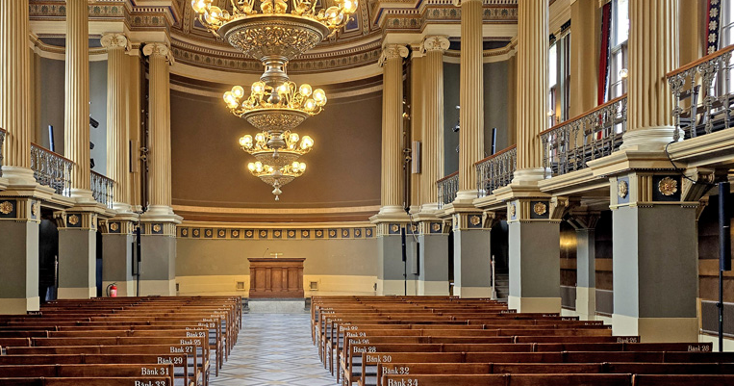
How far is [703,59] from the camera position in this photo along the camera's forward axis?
26.2 feet

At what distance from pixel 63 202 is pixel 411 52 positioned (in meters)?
12.9

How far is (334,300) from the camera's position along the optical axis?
1454 centimetres

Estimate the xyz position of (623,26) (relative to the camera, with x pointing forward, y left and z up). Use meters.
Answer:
(16.42, -5.79, 3.76)

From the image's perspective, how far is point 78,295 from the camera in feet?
47.6

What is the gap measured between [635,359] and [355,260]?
779 inches

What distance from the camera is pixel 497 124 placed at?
23.5m

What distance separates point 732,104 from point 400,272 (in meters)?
12.5

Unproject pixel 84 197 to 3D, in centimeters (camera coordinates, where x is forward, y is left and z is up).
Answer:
(1459, 631, -10)

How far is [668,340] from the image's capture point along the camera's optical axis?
8249 millimetres

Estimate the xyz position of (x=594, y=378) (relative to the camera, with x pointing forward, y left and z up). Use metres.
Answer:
(5.17, -1.68, -1.38)

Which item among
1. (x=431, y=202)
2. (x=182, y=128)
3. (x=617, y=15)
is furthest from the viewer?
(x=182, y=128)

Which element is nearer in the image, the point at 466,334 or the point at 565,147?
the point at 466,334

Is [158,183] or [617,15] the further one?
[158,183]

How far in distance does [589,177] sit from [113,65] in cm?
1466

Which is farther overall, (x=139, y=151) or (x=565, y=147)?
(x=139, y=151)

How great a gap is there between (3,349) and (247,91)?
2000 cm

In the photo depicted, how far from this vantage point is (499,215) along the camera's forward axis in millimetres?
15412

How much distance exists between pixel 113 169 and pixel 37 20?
4722mm

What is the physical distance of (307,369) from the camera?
1053 cm

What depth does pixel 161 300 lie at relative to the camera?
13631 mm

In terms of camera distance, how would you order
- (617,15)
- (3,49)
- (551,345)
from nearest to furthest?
(551,345) < (3,49) < (617,15)

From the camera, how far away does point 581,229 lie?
1494cm
